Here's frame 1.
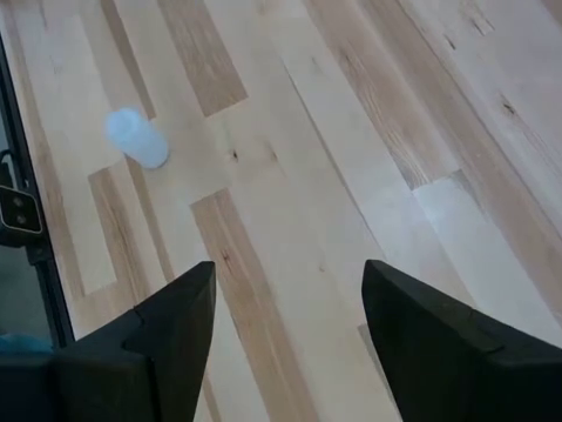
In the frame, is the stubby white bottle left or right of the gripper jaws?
left
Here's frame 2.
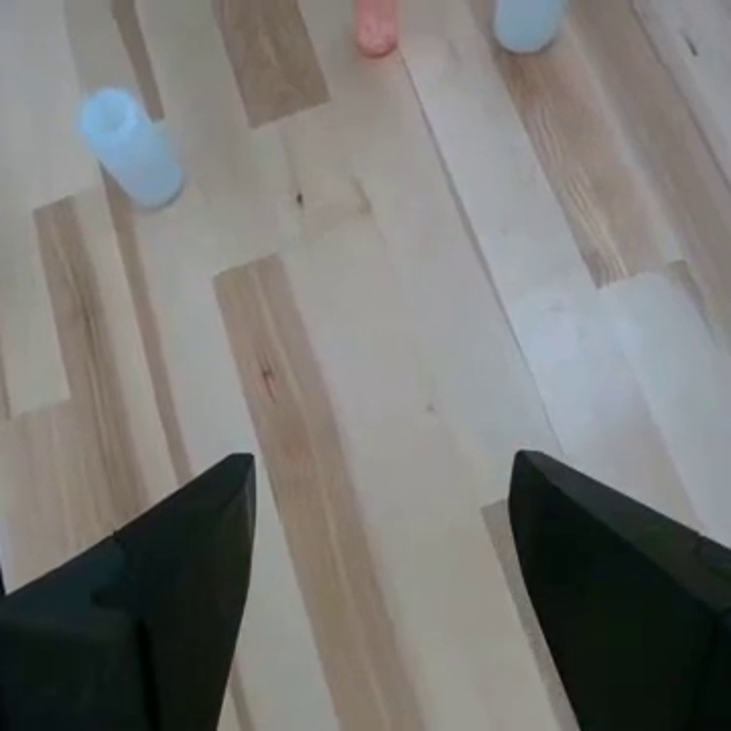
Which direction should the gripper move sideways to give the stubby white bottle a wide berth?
left
